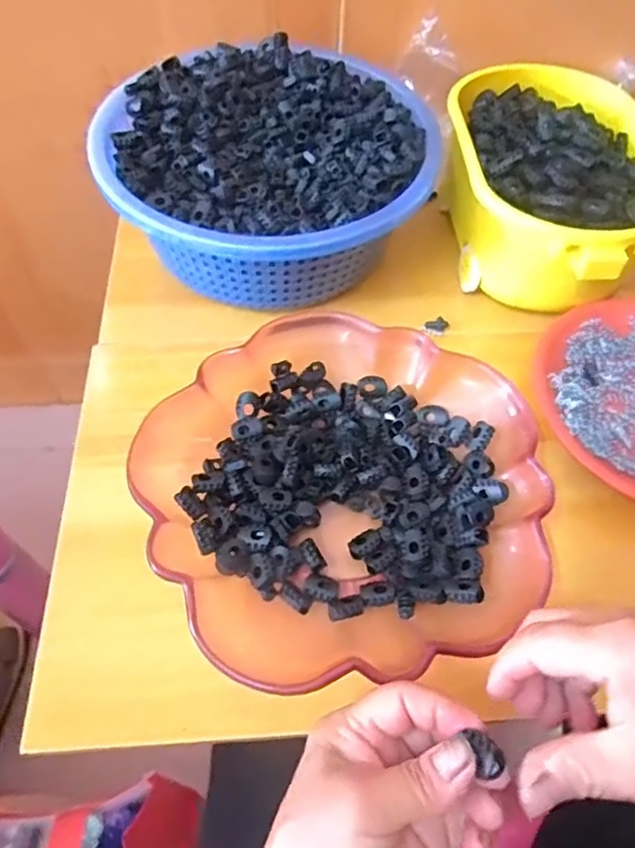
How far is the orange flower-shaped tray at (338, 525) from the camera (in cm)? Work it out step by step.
Opposite edges: (131, 493), (554, 493)
Actual span ≈ 27.5 cm
Span in pixels = 554 - 131 = 423 px
Focal length ≈ 600 px
Depth = focal length · actual span / span in pixels = 600 · 27.5 / 423 = 39.0 cm
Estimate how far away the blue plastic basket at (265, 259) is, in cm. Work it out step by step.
Opposite edges: (89, 167), (441, 167)
Actual span ≈ 30.5 cm
Span in pixels = 441 - 89 = 352 px
Depth = focal length · actual span / span in pixels = 600 · 30.5 / 352 = 52.0 cm
